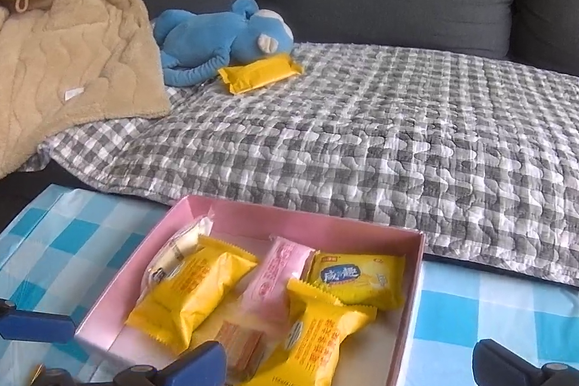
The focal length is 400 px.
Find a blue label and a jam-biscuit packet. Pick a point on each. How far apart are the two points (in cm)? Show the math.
Blue label: pixel (341, 272), depth ≈ 34.5 cm
Jam-biscuit packet: pixel (368, 279), depth ≈ 33.8 cm
Gap in the image plane ≈ 2.4 cm
Depth gap = 34.5 - 33.8 = 0.7 cm
Total distance = sqrt(gap in the image plane^2 + depth gap^2) = sqrt(2.4^2 + 0.7^2) = 2.5 cm
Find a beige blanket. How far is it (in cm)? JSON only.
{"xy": [50, 48], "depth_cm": 55.3}
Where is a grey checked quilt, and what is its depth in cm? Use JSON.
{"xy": [548, 175], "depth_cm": 38.6}
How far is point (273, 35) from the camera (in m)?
0.631
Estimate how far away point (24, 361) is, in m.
0.291
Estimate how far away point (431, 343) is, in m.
0.325
